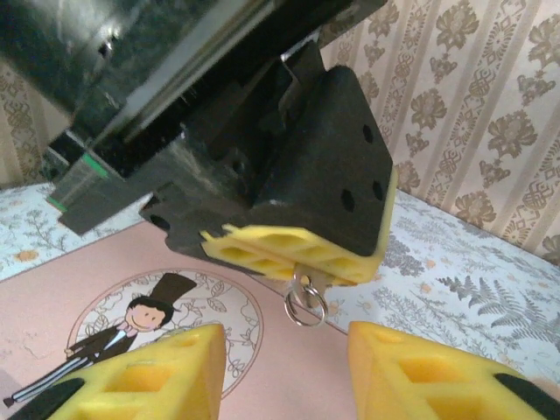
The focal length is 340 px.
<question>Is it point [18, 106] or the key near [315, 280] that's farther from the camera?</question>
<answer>Point [18, 106] is more distant.</answer>
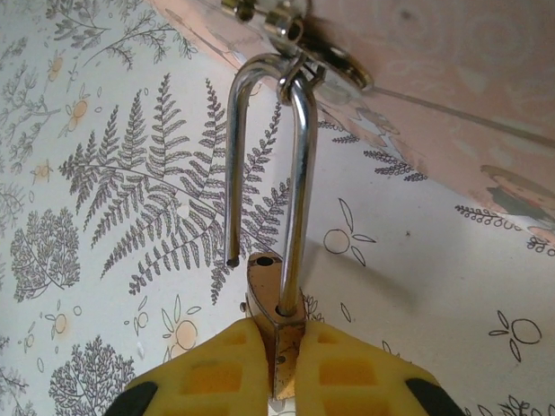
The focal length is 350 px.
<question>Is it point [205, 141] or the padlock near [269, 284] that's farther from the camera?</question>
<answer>Point [205, 141] is more distant.</answer>
